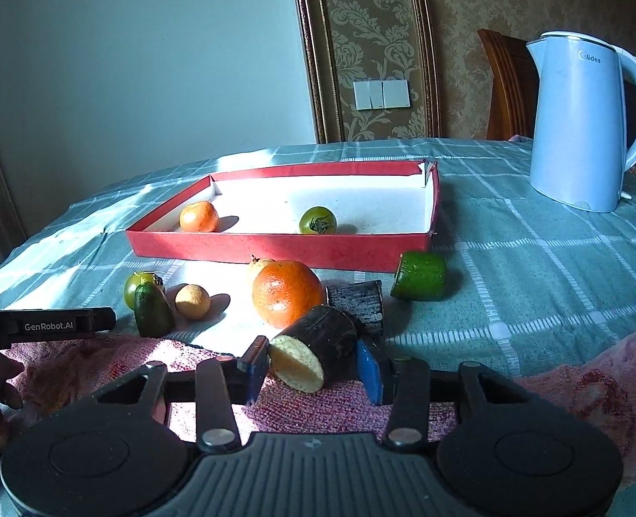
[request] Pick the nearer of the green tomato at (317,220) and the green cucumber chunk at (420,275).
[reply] green cucumber chunk
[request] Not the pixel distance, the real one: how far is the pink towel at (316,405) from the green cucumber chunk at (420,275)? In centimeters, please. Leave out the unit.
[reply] 10.5
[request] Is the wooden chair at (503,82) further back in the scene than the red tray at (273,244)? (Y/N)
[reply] Y
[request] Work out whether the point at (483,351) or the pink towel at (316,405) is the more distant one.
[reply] point at (483,351)
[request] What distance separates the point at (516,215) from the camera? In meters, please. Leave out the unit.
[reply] 0.298
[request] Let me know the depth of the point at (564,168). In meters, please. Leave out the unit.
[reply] 0.302
